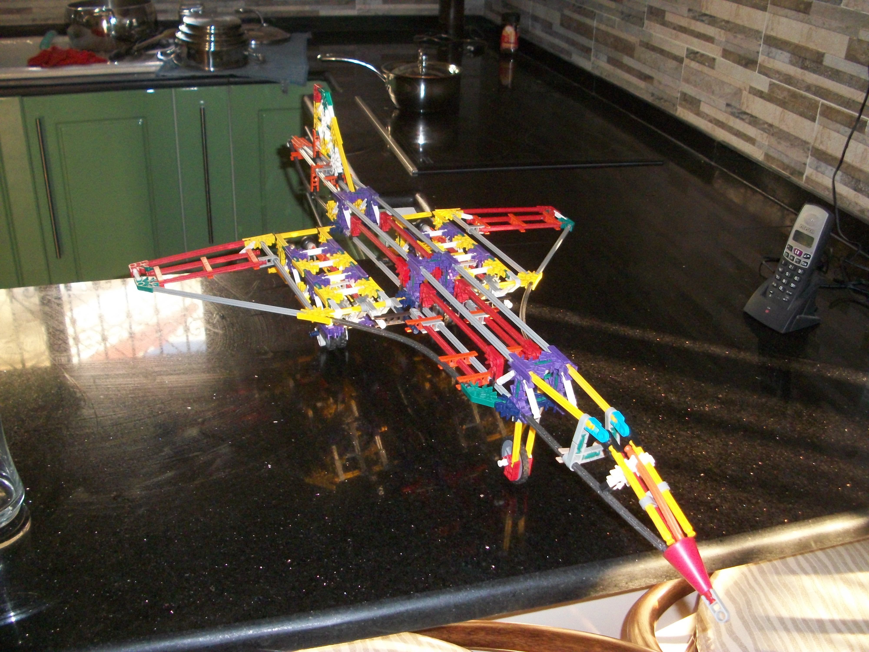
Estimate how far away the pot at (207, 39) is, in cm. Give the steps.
Opposite edges: (176, 38), (247, 39)
True size across the view ≈ 18.8 cm
Size in pixels = √((247 − 176)² + (39 − 38)²) = 71 px
Focal length ≈ 880 px
Distance from the camera = focal length × true size ÷ size in pixels = 880 × 18.8 ÷ 71 = 233.0 cm
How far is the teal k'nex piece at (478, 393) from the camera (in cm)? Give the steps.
Opposite edges: (460, 388), (498, 398)
True size across the view ≈ 3.3 cm
Size in pixels = √((498 − 460)² + (398 − 388)²) = 39 px
Distance from the camera = focal length × true size ÷ size in pixels = 880 × 3.3 ÷ 39 = 74.5 cm
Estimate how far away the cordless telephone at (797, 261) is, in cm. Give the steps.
Opposite edges: (833, 214), (767, 326)
True size across the view ≈ 16.1 cm
Size in pixels = √((833 − 767)² + (326 − 214)²) = 130 px
Distance from the camera = focal length × true size ÷ size in pixels = 880 × 16.1 ÷ 130 = 109.0 cm
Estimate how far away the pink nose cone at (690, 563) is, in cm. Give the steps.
Opposite edges: (664, 551), (709, 596)
True size across the view ≈ 4.2 cm
Size in pixels = √((709 − 664)² + (596 − 551)²) = 64 px
Distance from the camera = focal length × true size ÷ size in pixels = 880 × 4.2 ÷ 64 = 57.8 cm
